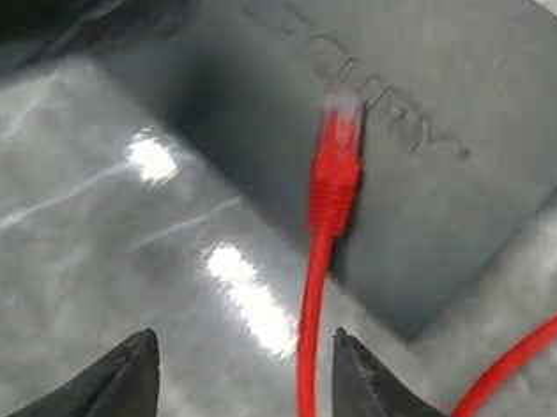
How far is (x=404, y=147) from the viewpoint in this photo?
212 mm

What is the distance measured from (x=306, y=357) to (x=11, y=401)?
140 millimetres

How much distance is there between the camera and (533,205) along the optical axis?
0.656 feet

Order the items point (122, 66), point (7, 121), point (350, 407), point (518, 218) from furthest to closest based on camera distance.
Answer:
point (7, 121) > point (122, 66) > point (518, 218) > point (350, 407)

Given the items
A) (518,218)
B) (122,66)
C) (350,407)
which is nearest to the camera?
(350,407)

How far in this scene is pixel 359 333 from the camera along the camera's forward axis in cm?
23.7

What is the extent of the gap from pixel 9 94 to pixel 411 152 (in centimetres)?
16.8

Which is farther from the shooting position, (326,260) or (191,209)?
(191,209)

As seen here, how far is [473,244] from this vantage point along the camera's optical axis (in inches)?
8.04

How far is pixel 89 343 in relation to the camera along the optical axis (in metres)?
0.266

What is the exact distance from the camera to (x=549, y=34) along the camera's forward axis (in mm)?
202

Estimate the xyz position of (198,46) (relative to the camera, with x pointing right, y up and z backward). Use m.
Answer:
(-0.026, 0.053, -0.233)

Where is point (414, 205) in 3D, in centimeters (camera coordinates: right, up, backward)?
(4.1, 0.1, -21.0)

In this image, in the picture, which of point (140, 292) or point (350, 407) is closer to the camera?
point (350, 407)

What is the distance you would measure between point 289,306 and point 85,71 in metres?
0.122

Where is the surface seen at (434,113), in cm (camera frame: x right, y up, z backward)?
(4.6, 2.8, -21.0)

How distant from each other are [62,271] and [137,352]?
156 mm

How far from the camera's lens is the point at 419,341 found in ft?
0.757

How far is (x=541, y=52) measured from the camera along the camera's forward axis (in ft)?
0.662

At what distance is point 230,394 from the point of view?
0.248 meters

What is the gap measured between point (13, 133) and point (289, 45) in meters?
0.127

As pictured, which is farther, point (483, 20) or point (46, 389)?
point (46, 389)

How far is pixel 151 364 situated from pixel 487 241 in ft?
0.360
